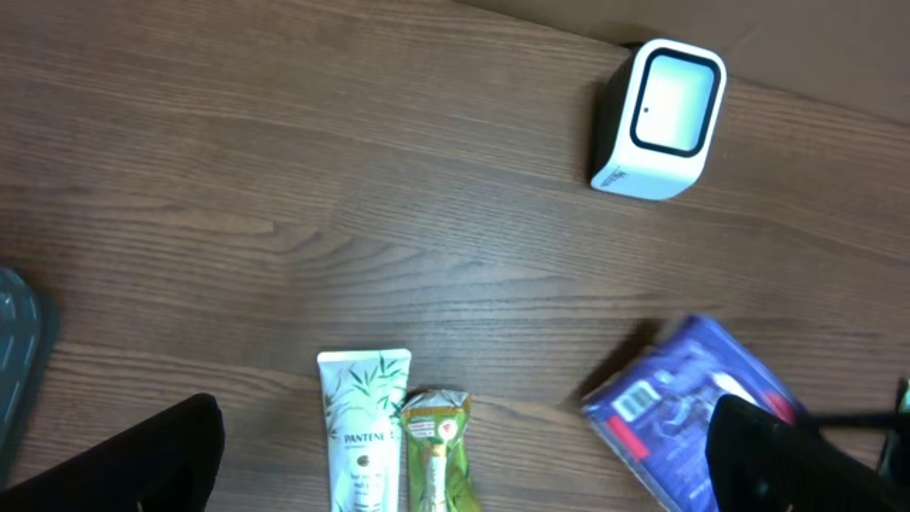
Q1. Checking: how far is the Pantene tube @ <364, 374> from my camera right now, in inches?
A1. Approx. 14.9 inches.

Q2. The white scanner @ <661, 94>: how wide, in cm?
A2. Approx. 10.7 centimeters.

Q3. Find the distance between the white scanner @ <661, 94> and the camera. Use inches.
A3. Approx. 15.7 inches.

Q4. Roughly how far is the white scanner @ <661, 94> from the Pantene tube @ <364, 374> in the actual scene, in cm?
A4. Approx. 34.9 centimeters.

